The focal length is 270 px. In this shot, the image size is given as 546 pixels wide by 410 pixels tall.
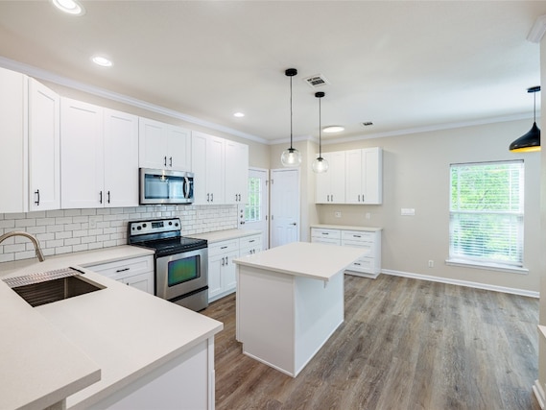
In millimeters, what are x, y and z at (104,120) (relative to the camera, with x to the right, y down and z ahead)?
(-1768, -881, 2730)

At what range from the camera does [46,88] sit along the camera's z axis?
86.1 inches

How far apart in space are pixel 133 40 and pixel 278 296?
7.79ft

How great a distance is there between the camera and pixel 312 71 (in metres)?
2.65

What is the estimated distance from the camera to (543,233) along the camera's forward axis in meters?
2.02

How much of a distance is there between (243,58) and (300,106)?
1.41m

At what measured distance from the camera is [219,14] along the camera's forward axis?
182 centimetres

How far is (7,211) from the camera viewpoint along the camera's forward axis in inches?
73.3

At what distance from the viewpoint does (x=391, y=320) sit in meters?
3.32

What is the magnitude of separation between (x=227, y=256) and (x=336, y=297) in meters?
1.61

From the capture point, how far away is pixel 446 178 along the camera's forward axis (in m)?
4.67

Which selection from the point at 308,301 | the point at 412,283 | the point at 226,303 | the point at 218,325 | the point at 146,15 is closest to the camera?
the point at 218,325

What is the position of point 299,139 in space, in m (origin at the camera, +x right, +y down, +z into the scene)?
(0.52, -1.31, 5.46)

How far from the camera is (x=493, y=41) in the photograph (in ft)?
7.29

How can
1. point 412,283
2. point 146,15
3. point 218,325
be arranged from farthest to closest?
point 412,283
point 146,15
point 218,325

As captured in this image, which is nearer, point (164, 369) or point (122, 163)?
point (164, 369)

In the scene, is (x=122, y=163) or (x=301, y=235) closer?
(x=122, y=163)

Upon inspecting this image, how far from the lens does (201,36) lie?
2.04 metres

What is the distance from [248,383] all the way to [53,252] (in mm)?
2251

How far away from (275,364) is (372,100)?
318 centimetres

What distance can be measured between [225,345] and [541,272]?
2647 millimetres

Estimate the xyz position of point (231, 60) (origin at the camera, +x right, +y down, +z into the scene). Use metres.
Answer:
(-0.38, -1.30, 2.42)

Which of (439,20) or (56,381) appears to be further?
(439,20)
